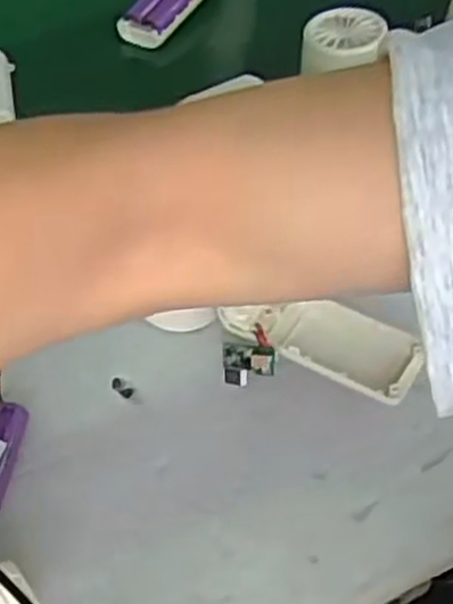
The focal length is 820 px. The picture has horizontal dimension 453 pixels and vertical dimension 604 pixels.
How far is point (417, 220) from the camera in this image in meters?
0.218

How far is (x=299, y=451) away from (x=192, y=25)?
0.442 m

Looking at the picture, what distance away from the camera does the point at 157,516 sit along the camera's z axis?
1.290 feet

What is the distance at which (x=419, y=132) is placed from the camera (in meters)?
0.213

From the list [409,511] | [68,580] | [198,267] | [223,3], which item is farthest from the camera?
[223,3]

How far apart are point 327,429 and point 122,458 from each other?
10.7cm

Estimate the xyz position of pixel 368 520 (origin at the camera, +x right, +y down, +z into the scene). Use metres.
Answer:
(0.067, 0.105, 0.395)

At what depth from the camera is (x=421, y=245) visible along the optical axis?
220 millimetres

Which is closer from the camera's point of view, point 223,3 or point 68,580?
point 68,580

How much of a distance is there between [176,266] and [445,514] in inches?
8.69

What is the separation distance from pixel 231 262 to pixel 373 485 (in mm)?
205

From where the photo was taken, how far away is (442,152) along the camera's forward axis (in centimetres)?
21.2

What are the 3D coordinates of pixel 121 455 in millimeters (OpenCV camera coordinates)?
(-55, 80, 421)

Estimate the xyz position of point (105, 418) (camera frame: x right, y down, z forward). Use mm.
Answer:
(-65, 63, 437)

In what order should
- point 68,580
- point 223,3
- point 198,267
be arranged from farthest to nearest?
point 223,3 → point 68,580 → point 198,267

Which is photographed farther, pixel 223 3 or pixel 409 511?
pixel 223 3

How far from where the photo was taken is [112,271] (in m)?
0.247

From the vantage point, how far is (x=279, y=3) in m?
0.807

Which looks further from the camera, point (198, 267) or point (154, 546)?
point (154, 546)

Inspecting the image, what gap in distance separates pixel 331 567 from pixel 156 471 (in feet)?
0.325

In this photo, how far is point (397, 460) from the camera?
0.417m

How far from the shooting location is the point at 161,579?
0.366 meters
